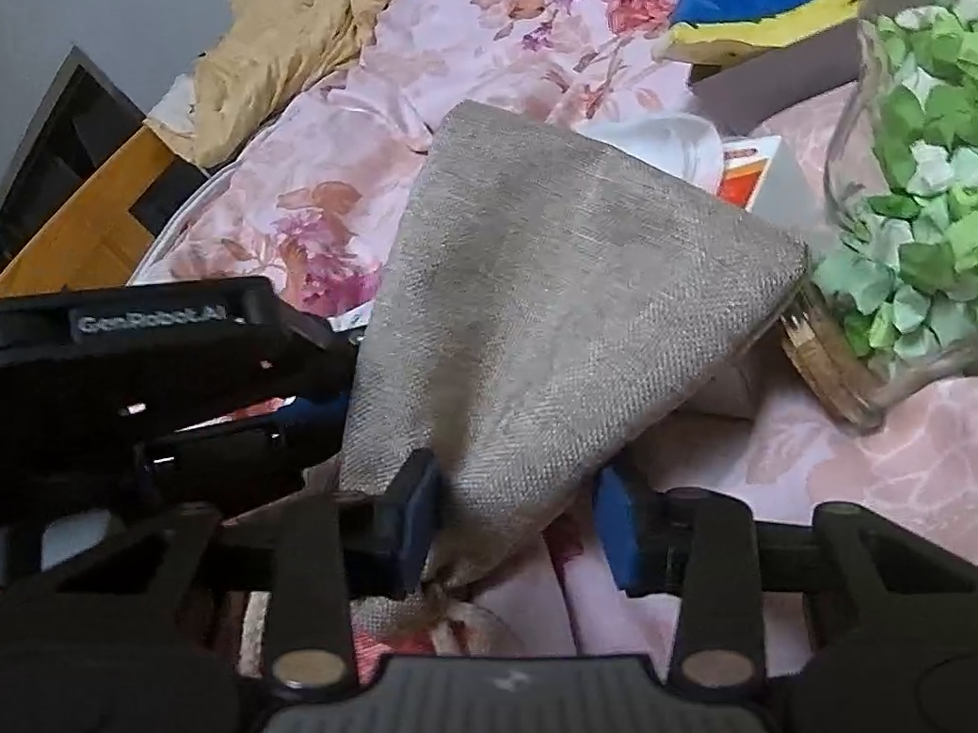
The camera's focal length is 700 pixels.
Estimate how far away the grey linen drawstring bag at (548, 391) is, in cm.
17.2
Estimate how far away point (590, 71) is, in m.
0.438
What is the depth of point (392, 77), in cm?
58.1
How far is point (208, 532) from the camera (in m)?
0.080
